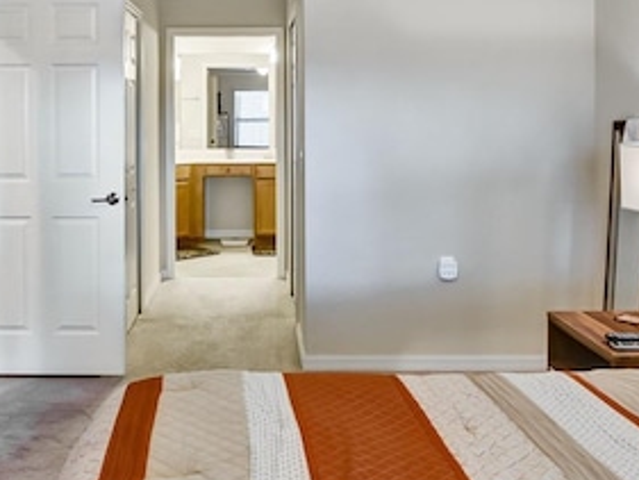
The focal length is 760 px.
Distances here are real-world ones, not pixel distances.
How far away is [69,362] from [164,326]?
1179 mm

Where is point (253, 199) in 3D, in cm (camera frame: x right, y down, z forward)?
(-82, -50, 922)

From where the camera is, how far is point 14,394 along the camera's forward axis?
12.1ft

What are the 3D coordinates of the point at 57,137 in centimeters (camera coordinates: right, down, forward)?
(-137, -53, 387)

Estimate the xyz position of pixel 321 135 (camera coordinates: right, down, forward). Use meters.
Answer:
(0.00, -0.55, 4.01)

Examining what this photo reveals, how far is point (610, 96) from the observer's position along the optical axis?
3.91 meters

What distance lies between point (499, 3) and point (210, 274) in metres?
3.88

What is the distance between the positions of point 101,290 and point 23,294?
0.41m

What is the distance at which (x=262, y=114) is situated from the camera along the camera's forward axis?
945 cm

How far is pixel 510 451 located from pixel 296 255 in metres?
3.15

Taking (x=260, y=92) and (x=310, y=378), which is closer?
(x=310, y=378)

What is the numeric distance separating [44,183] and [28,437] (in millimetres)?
1360

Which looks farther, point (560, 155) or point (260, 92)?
point (260, 92)

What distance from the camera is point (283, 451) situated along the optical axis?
1620 millimetres

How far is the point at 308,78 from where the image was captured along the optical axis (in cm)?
398

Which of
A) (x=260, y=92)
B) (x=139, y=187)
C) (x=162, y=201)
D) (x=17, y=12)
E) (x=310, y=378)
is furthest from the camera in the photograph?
(x=260, y=92)

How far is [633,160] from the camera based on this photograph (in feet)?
9.83

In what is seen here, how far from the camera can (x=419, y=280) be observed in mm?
4124

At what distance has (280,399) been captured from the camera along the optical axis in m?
1.96

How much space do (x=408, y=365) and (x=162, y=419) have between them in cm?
253

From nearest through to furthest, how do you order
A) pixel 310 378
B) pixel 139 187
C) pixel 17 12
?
1. pixel 310 378
2. pixel 17 12
3. pixel 139 187

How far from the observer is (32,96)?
12.6 feet
